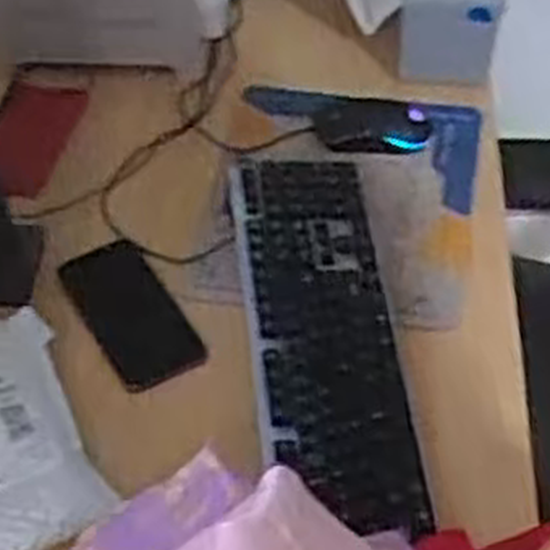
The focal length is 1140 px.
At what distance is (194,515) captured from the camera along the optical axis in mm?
708

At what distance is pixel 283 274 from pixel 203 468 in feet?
0.971

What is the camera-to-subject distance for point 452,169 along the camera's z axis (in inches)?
44.20

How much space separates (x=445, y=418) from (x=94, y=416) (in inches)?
11.14

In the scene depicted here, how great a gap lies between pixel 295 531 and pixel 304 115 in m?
0.624

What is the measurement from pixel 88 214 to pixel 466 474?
1.370 feet

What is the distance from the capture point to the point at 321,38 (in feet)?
4.092

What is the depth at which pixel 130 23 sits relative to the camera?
3.876ft

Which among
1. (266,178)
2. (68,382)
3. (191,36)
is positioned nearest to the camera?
(68,382)

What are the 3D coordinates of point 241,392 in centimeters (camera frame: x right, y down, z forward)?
(-2.8, 9.8, 95.0)

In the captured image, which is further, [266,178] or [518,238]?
[518,238]

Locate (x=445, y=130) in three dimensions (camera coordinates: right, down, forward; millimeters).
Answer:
(169, -143, 1152)

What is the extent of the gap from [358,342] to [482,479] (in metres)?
0.151

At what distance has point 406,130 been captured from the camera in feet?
3.752

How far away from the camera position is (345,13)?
1.255m

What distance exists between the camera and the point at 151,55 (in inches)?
47.00

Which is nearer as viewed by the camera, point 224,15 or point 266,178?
point 266,178

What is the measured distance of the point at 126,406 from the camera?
36.29 inches

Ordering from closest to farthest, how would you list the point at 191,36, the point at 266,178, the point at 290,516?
the point at 290,516 < the point at 266,178 < the point at 191,36

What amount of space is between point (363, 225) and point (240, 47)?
27.8cm

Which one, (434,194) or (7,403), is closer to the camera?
(7,403)

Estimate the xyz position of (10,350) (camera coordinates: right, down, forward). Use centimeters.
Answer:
(-20.9, 5.9, 89.5)

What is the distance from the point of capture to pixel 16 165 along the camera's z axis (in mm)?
1233
